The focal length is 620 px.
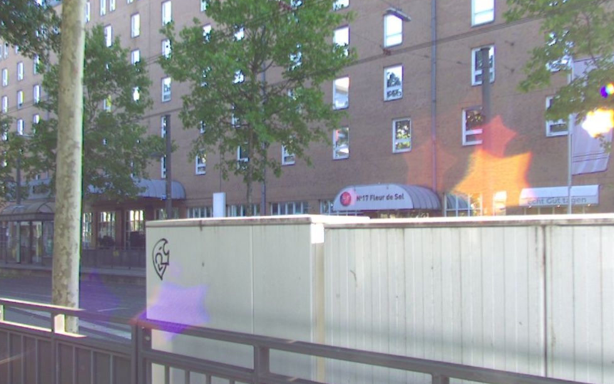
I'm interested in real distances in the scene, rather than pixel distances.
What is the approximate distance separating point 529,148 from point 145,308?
20491 millimetres

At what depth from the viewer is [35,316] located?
10734mm

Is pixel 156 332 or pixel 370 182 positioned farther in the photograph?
pixel 370 182

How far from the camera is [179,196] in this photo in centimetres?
4323

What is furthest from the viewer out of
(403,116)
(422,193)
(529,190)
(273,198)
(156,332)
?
(273,198)

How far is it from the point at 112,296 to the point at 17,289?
4.82 meters

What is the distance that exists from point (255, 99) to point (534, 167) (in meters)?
14.3

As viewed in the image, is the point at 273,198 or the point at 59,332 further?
the point at 273,198

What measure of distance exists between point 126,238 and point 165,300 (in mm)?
33554

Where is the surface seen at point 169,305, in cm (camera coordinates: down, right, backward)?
(269, -337, -1498)

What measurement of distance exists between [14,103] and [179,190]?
27.9 m

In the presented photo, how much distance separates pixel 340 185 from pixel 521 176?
990 centimetres

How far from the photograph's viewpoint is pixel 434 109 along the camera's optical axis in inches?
1253

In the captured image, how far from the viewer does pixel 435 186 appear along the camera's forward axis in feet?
103

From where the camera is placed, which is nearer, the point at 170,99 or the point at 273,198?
the point at 273,198

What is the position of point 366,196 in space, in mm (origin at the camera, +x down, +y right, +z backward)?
(217, 2843, -30704)

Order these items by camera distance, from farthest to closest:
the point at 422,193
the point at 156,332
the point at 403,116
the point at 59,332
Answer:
the point at 403,116
the point at 422,193
the point at 156,332
the point at 59,332

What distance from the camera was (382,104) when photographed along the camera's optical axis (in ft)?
111

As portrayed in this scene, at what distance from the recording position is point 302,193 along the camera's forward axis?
36.9 metres

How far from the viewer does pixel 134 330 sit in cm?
973

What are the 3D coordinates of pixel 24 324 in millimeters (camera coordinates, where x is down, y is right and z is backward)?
(2085, -4591, -9724)

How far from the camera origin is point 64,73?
13.5ft

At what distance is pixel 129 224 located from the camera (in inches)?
1893
